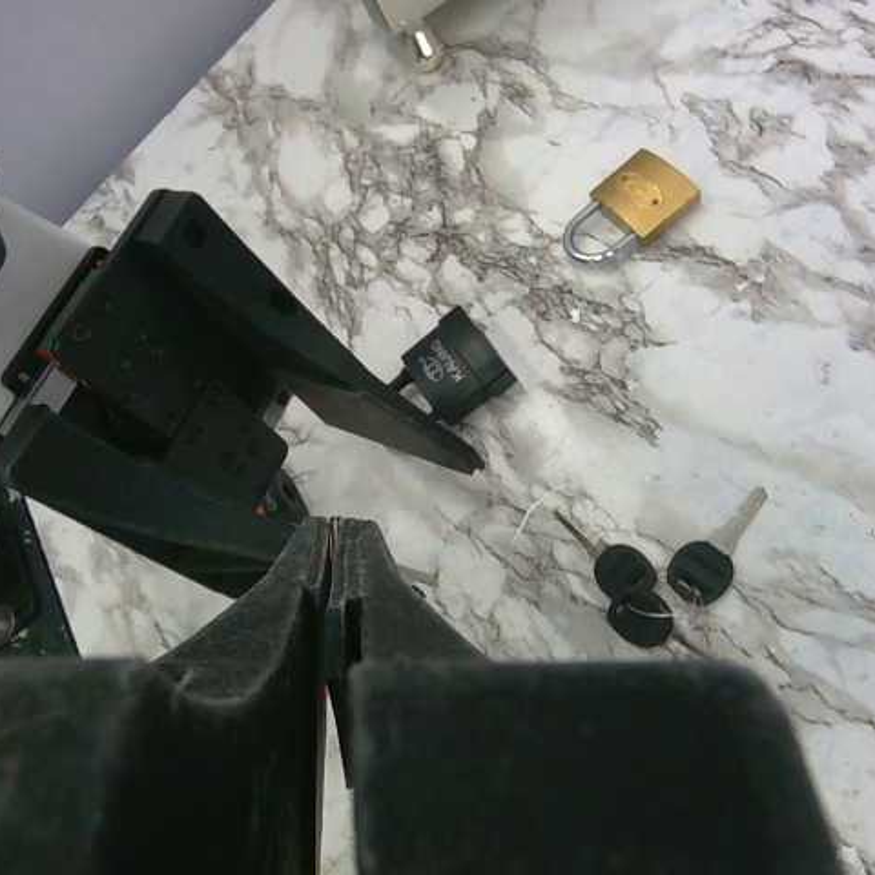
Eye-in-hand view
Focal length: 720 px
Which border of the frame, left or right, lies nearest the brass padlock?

Right

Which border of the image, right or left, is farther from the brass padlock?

Left

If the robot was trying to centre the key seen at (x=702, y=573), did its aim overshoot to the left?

Yes

